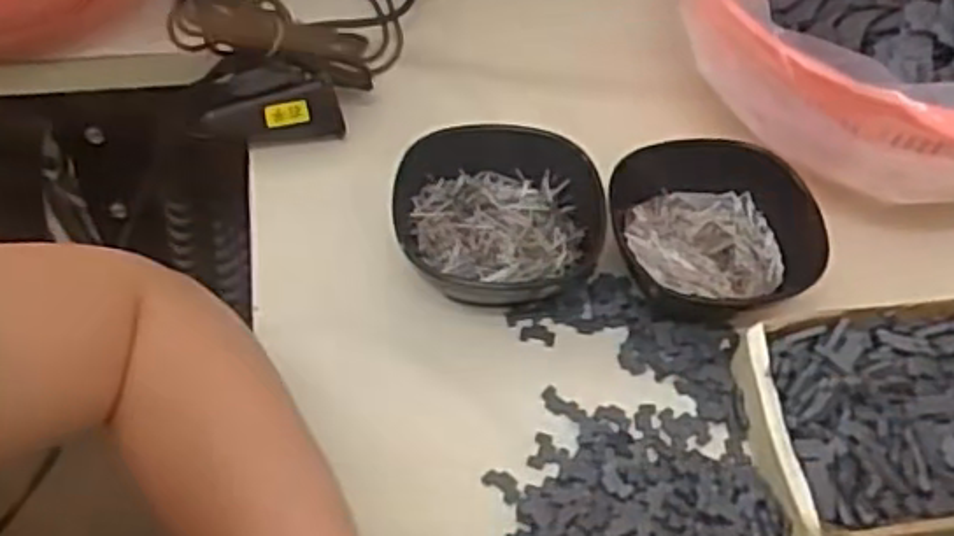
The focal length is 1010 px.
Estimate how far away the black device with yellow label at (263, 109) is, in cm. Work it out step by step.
Opposite edges: (198, 121), (343, 114)
Physical size ≈ 8.5 cm
Size in pixels = sqrt((343 - 198)^2 + (121 - 114)^2) = 145 px
Depth = focal length * physical size / size in pixels = 1010 * 8.5 / 145 = 59.2 cm
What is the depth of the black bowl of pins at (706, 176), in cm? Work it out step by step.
Opposite edges: (612, 229), (827, 229)
Physical size ≈ 11.5 cm
Size in pixels = 827 - 612 = 215 px
Depth = focal length * physical size / size in pixels = 1010 * 11.5 / 215 = 54.0 cm
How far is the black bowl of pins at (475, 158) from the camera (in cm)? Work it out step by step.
Opposite edges: (392, 214), (606, 214)
Physical size ≈ 11.5 cm
Size in pixels = 606 - 392 = 214 px
Depth = focal length * physical size / size in pixels = 1010 * 11.5 / 214 = 54.3 cm
